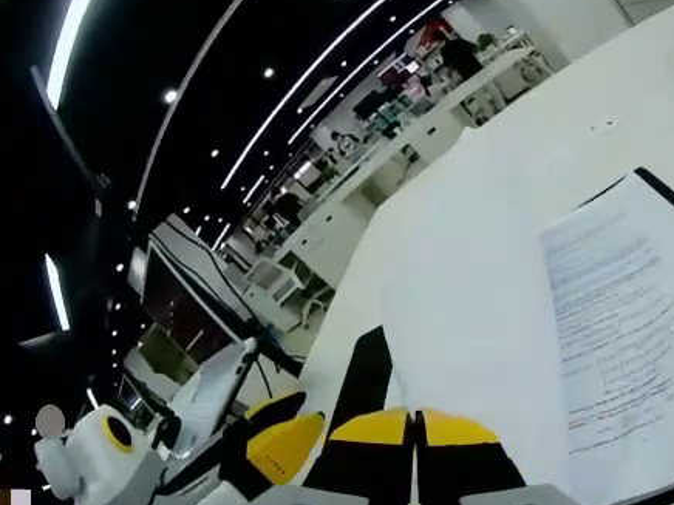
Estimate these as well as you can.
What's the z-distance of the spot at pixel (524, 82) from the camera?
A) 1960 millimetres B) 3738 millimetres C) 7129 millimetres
B
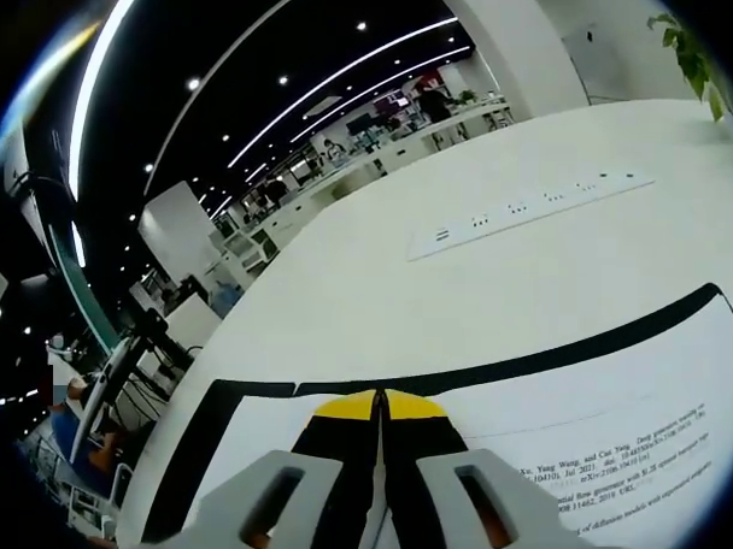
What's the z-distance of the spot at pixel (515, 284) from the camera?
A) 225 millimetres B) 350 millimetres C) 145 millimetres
C
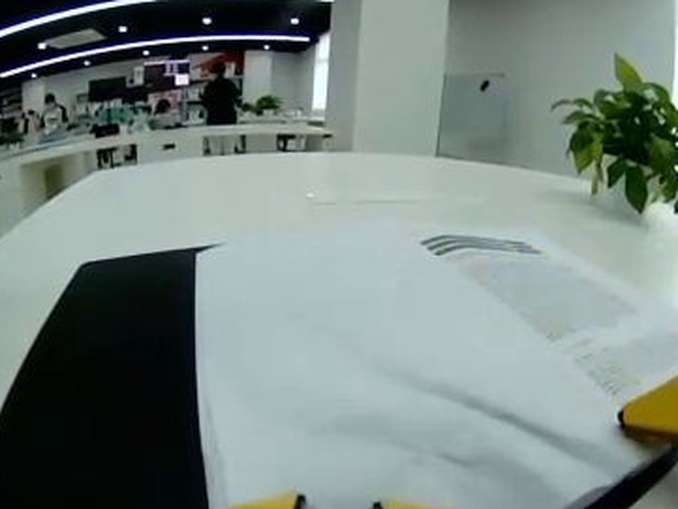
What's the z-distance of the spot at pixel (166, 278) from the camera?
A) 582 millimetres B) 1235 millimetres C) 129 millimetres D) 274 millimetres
D
